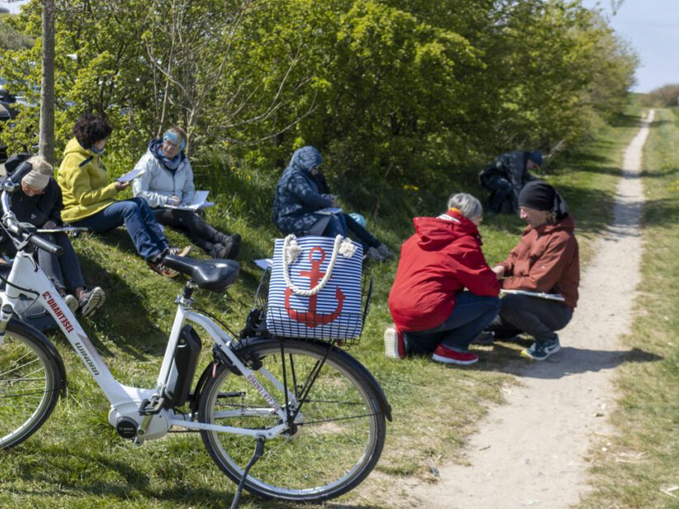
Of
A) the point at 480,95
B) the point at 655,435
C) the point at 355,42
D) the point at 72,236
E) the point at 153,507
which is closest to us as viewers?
the point at 153,507

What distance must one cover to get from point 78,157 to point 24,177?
87.4 inches

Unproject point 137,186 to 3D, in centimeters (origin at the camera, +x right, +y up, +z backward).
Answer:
(-186, 62, -782)

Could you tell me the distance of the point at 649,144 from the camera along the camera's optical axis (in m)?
38.5

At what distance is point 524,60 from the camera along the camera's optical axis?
1626 centimetres

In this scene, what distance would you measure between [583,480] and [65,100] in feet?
23.2

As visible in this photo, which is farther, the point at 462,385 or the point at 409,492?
the point at 462,385

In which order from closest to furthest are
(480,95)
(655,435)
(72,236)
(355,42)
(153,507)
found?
(153,507), (655,435), (72,236), (355,42), (480,95)

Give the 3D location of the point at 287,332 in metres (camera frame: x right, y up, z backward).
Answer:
(-0.24, -0.36, -3.96)

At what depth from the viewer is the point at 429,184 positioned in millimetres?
14520

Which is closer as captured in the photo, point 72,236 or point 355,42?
point 72,236

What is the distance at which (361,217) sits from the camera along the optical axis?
9715mm

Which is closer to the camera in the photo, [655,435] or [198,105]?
[655,435]

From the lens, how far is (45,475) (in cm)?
412

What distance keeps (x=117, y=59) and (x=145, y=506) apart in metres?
6.88

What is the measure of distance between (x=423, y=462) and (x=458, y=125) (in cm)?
1102

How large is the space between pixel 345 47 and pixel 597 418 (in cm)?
765

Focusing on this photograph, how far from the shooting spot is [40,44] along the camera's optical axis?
9287 mm

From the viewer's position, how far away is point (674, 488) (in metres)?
4.71

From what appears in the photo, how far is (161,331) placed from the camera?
21.7 ft

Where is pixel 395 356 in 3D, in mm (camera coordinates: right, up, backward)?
(451, -818, -6846)

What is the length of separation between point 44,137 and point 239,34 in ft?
10.2

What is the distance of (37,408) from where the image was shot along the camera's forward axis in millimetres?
4282
